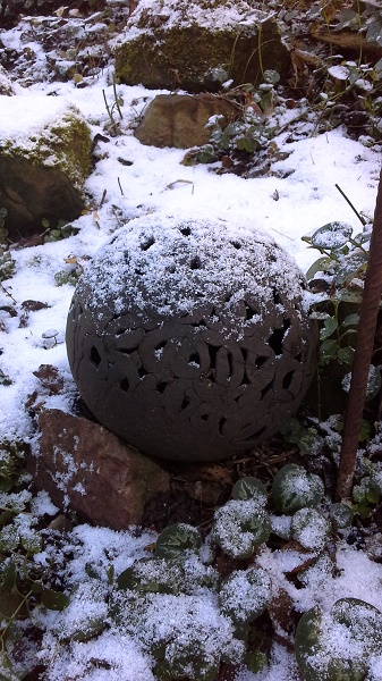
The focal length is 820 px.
Give the depth of the black ceramic sphere relative to the camera.
A: 76.0 centimetres B: 161.5 centimetres

A: 76.0 centimetres

Between the flat stone at pixel (94, 471) and pixel (17, 343), which is at greater depth?
A: the flat stone at pixel (94, 471) B: pixel (17, 343)

B: pixel (17, 343)

what is distance of pixel (48, 459) to the camera
A: 361.4 centimetres B: 141.6 centimetres C: 88.6 centimetres D: 226.2 centimetres

C: 88.6 centimetres

Along the viewing direction, how far away is pixel (256, 505)?
A: 42.7 centimetres B: 78.9 centimetres C: 145.7 centimetres

B: 78.9 centimetres

From where this photo was taken, how far away is pixel (257, 387)?
A: 123.5 centimetres B: 77.8 centimetres C: 310.9 centimetres D: 195.9 centimetres

B: 77.8 centimetres

